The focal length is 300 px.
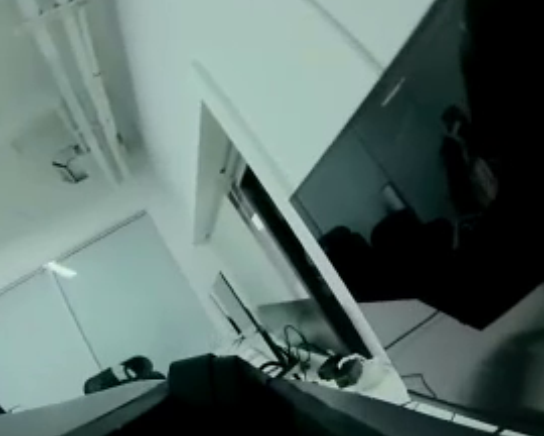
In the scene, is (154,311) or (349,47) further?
(154,311)

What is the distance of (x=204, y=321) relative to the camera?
295.8 centimetres

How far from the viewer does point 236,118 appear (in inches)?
38.50

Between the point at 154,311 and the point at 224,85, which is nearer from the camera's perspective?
the point at 224,85

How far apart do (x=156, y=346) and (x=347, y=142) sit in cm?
306.6

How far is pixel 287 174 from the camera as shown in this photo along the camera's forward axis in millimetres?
918

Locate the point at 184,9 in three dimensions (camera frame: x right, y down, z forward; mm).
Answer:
(-268, -697, 884)

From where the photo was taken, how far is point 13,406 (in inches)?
84.76

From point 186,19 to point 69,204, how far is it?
2.85 meters

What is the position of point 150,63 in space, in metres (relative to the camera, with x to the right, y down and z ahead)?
(-0.626, -0.837, 1.462)

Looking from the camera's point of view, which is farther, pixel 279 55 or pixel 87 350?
pixel 87 350

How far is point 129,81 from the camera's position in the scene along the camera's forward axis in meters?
2.10

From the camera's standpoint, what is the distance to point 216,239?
2854mm

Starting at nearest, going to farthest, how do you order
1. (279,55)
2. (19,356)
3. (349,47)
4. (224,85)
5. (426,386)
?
(426,386)
(349,47)
(279,55)
(224,85)
(19,356)

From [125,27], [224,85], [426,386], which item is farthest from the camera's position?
[125,27]

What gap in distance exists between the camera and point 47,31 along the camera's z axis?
1.28m

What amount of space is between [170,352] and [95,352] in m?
0.78

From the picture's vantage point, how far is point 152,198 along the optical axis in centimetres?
316.3

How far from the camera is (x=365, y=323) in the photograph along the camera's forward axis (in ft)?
2.81

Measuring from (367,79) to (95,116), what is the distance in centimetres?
236.1

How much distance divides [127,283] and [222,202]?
1523mm

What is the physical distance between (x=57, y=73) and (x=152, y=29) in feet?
2.87

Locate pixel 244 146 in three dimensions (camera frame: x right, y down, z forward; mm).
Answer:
(-85, -232, 977)
